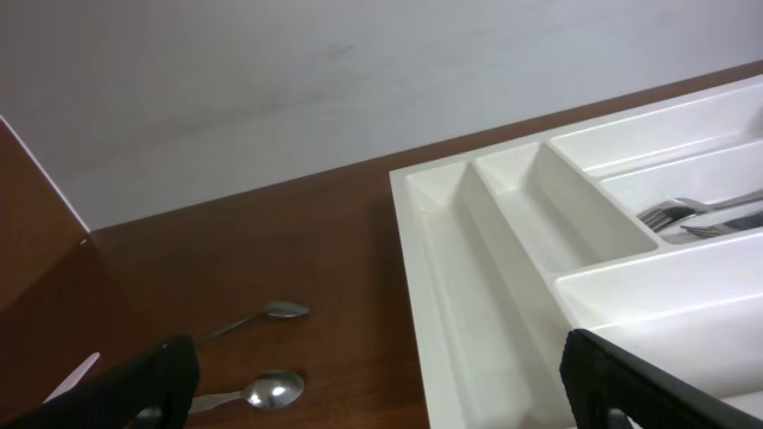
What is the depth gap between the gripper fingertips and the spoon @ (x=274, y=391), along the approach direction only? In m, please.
0.125m
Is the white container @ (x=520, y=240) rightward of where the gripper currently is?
Yes
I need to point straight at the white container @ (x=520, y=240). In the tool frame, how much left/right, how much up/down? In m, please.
Right 0.106m, then down 0.076m
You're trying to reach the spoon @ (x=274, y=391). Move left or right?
Left
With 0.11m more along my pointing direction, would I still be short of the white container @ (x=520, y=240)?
Yes
